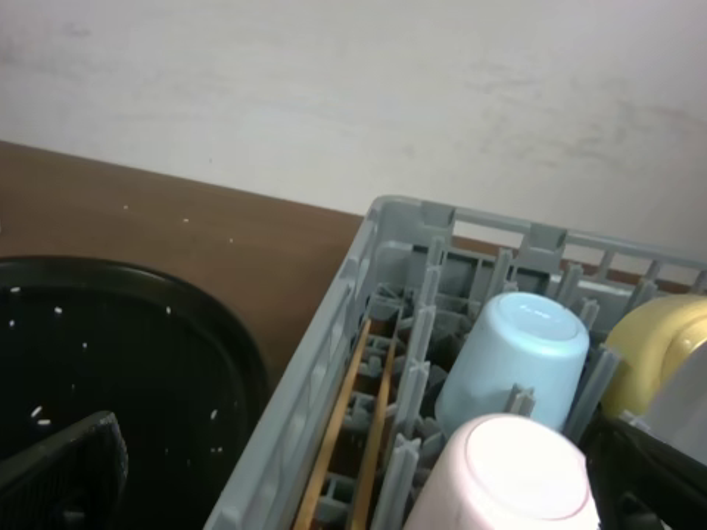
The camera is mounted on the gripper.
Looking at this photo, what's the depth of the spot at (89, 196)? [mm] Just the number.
585
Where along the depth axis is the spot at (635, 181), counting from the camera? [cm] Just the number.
54.5
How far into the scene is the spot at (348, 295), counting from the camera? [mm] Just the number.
300
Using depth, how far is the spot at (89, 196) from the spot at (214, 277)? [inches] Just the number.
9.8
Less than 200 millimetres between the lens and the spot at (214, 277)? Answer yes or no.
no
